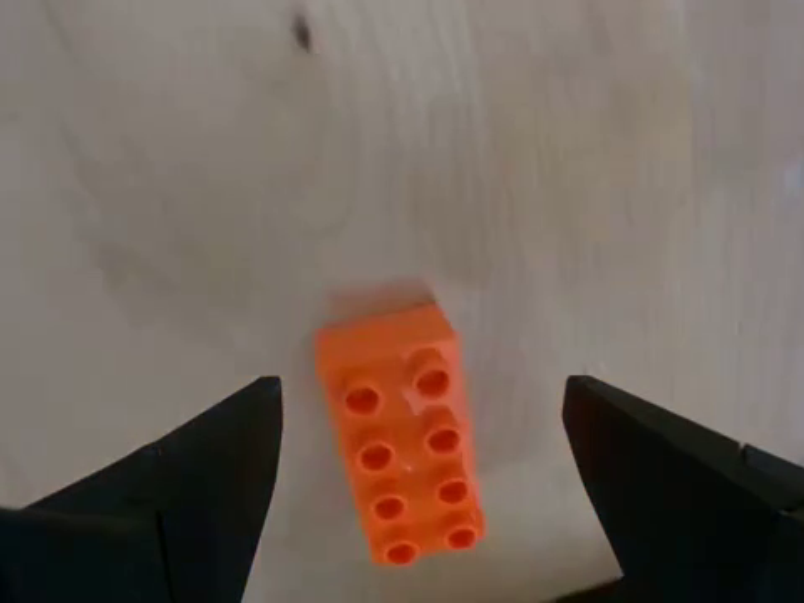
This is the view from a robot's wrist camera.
[request] In gripper coordinates, how is the orange block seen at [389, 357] offset from the fingertips? Round it. Reply in plain English.
[reply] It needs 0.01 meters to the left, 0.00 meters up and 0.01 meters forward.
